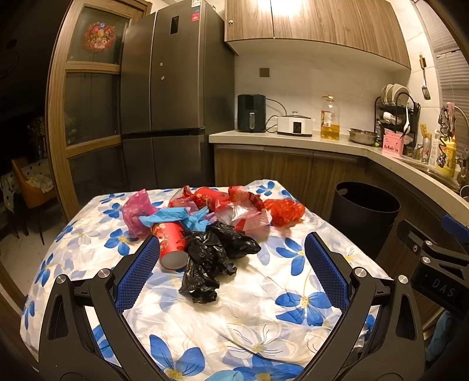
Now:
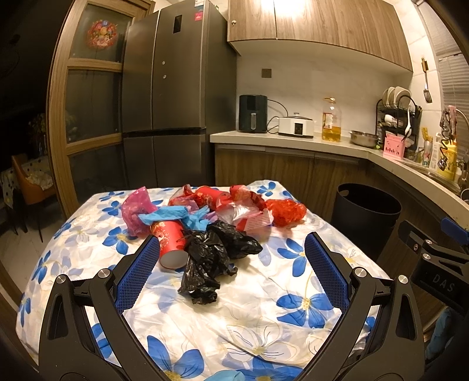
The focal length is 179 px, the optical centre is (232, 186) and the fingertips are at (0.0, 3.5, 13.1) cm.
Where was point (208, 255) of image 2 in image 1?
[207, 255]
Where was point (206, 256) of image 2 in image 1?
[205, 256]
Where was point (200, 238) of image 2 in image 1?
[200, 239]
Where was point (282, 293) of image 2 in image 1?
[281, 292]
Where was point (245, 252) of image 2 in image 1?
[244, 252]
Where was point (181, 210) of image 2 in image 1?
[181, 211]
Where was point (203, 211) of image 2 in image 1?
[203, 212]
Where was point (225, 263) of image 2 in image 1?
[224, 262]
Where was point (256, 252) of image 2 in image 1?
[254, 251]
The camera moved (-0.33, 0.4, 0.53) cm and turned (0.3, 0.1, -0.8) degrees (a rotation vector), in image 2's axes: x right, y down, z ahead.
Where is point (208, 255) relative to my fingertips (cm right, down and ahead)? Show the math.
In image 1: (207, 255)
Lens distortion: small
Corrected for the turn = (207, 255) rotated by (-0.3, -0.1, 0.8) degrees = (206, 256)
Parallax in x = 206 - 208 = -2 px, too small to triangulate
Depth ~ 24.4 cm
Right of the camera ~ -3.5 cm
Down from the camera ~ 10.0 cm
From the fingertips = (right, down, depth) - fingertips = (-3.5, 10.0, 24.4) - (0.0, 3.5, 13.1) = (-3.5, 6.5, 11.3) cm
If I closed now, would that point be between the fingertips? no
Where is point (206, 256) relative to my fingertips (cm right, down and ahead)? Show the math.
In image 1: (205, 256)
Lens distortion: small
Corrected for the turn = (205, 256) rotated by (-0.3, -0.1, 0.8) degrees = (204, 257)
Parallax in x = 204 - 206 = -2 px, too small to triangulate
Depth ~ 24.1 cm
Right of the camera ~ -3.8 cm
Down from the camera ~ 10.0 cm
From the fingertips = (right, down, depth) - fingertips = (-3.8, 10.0, 24.1) - (0.0, 3.5, 13.1) = (-3.8, 6.5, 11.0) cm
If I closed now, would that point be between the fingertips? no
